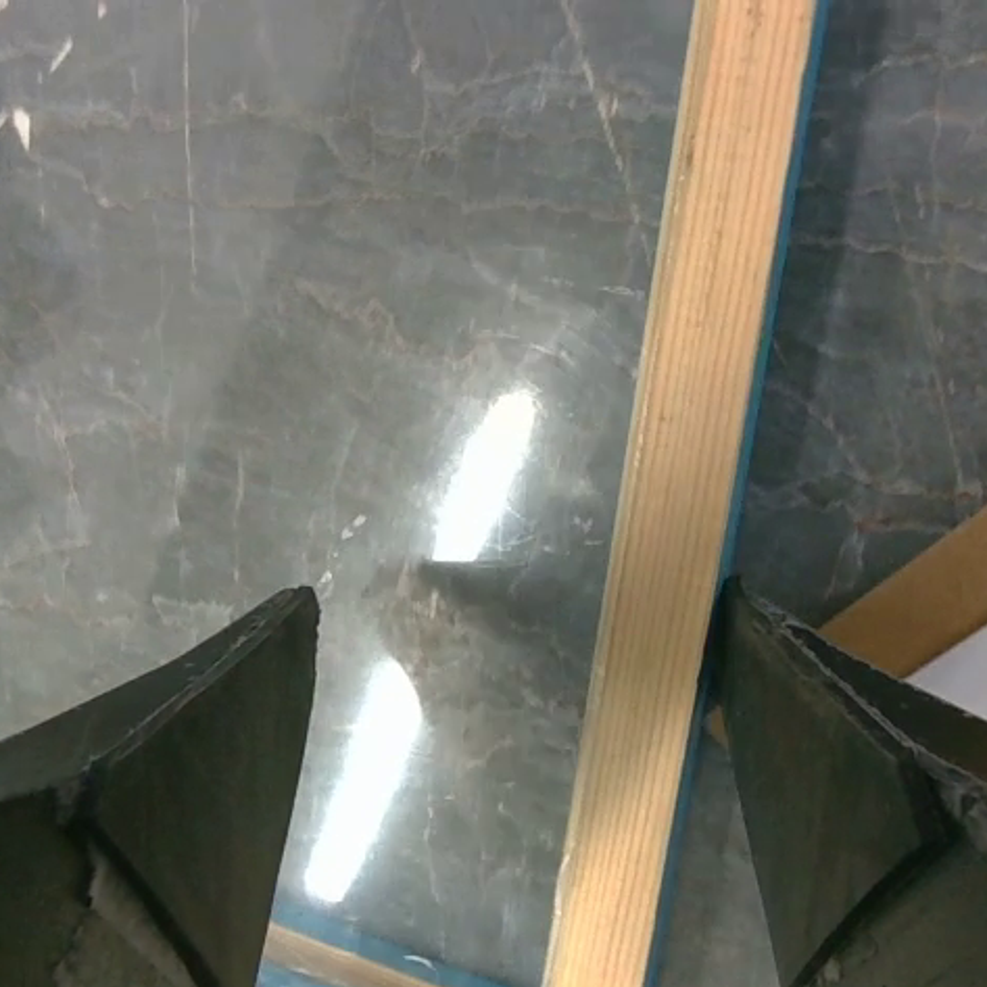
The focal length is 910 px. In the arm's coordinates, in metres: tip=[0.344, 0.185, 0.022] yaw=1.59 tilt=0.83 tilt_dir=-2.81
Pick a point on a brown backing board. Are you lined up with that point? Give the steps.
Brown backing board: at (739, 61)
Where the gripper would land if it went straight down: (541, 587)
Gap right in the picture ~ 0.034 m
Gap up in the picture ~ 0.083 m
Picture right, in the arm's axes = (cos(yaw), sin(yaw)) = (cos(1.59), sin(1.59)) = (-0.019, 1.000)
Picture up, in the arm's axes = (-sin(yaw), cos(yaw)) = (-1.000, -0.019)
Move = gap right * picture right + gap up * picture up = 0.034 * (-0.019, 1.000) + 0.083 * (-1.000, -0.019) = (-0.084, 0.032) m
New position = tip + move = (0.344, 0.185) + (-0.084, 0.032) = (0.260, 0.217) m
Length of the move = sqrt((-0.084)**2 + 0.032**2) = 0.090 m
Lined up (within 0.02 m)? 0.090 >= 0.02, so no
